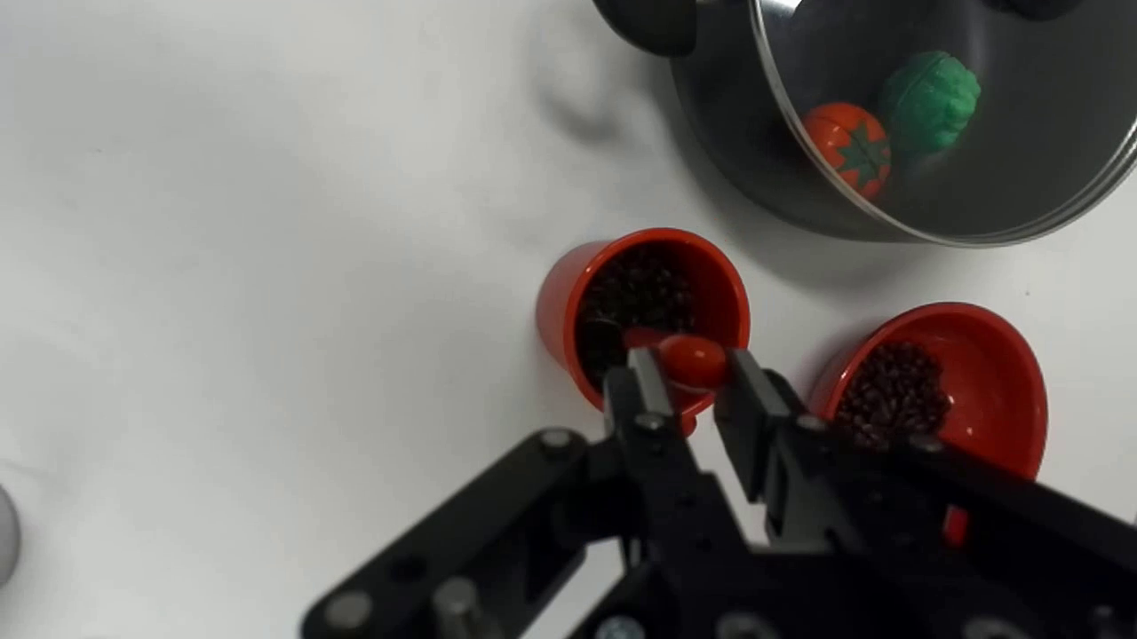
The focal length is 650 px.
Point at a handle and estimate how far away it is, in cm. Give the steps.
Position in the image: (657, 32)
Opposite edges: (612, 28), (695, 28)
Apparent size = 695 − 612 = 83 px
Actual size ≈ 3.4 cm
Distance = focal length × actual size ÷ apparent size = 650 × 3.4 ÷ 83 = 26.6 cm
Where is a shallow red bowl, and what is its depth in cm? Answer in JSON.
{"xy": [992, 375], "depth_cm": 42.4}
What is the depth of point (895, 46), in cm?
40.3
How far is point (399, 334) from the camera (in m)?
0.35
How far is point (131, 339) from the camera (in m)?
0.32
